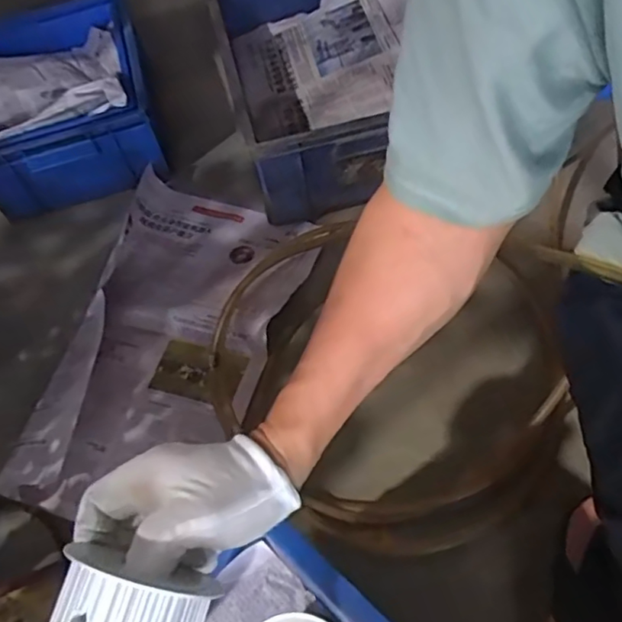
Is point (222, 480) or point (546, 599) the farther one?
point (546, 599)

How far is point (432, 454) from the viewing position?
2.272 feet

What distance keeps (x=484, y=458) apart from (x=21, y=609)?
54.5 cm

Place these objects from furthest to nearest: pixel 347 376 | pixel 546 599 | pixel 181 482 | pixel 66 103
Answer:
pixel 66 103 → pixel 546 599 → pixel 347 376 → pixel 181 482

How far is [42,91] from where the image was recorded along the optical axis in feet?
3.108

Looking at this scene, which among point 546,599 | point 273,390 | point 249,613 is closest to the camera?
point 249,613

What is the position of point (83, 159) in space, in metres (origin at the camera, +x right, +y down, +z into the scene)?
(-0.348, -0.231, 0.881)

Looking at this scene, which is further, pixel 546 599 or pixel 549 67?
pixel 546 599

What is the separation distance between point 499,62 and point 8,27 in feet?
3.339

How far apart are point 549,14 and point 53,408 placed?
0.668 meters

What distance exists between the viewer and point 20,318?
833 millimetres

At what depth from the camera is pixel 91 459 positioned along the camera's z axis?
28.19 inches

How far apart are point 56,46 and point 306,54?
44.4 centimetres

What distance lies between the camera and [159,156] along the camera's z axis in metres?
0.917

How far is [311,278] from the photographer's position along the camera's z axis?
32.15 inches

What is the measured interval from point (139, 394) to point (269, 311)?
0.672 feet

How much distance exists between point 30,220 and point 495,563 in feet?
2.658

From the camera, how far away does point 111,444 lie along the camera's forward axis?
0.727m

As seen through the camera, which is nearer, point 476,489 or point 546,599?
point 546,599

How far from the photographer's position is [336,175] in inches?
33.32

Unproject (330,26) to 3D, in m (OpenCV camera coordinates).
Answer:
(0.033, -0.495, 1.015)

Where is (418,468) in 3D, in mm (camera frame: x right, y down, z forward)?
(127, 187, 681)

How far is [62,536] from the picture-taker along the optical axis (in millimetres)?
667
